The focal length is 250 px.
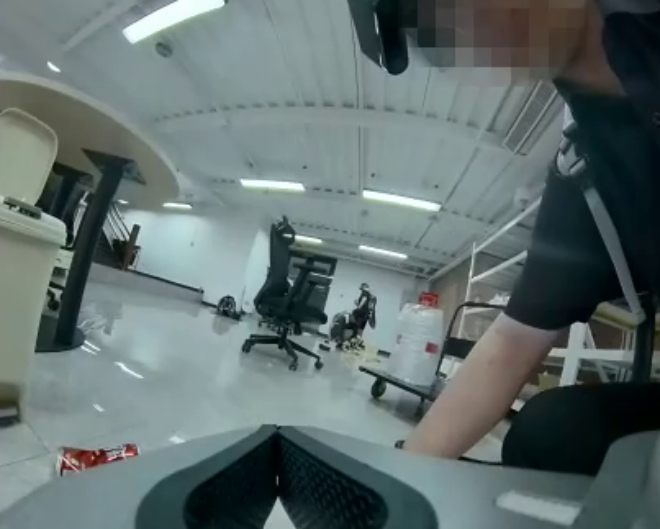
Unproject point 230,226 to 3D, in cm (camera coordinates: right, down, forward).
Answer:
(-222.8, -91.3, 533.9)

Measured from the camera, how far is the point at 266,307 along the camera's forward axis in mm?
1741

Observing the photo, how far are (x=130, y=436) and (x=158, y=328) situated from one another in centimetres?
139.1

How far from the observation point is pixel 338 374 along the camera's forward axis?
6.345 ft

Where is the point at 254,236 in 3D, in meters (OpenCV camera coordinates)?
(-1.629, -0.646, 5.295)

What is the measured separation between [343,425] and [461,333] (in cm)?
289.3

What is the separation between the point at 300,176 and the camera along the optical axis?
4606mm

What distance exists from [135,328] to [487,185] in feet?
14.841

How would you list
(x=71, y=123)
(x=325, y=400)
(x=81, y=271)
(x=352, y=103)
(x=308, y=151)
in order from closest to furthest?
1. (x=71, y=123)
2. (x=81, y=271)
3. (x=325, y=400)
4. (x=352, y=103)
5. (x=308, y=151)

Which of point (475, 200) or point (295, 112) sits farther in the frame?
point (475, 200)

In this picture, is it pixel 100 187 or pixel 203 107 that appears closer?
pixel 100 187

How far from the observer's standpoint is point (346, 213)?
5500 millimetres

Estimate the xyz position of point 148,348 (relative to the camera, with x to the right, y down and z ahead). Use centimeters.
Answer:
(-88.4, 39.6, 95.2)

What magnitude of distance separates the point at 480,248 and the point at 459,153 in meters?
1.237

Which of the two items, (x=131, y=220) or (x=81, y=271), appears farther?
(x=131, y=220)

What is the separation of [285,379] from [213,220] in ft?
16.652

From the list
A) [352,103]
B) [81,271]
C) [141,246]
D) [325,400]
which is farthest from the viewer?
[141,246]

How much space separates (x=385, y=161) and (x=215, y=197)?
3.730 meters

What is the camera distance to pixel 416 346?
52.12 inches

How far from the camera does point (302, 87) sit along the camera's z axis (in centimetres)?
266.7

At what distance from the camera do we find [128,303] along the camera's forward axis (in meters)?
1.993

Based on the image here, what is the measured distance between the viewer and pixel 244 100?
293.4 centimetres

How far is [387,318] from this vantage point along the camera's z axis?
6159 mm
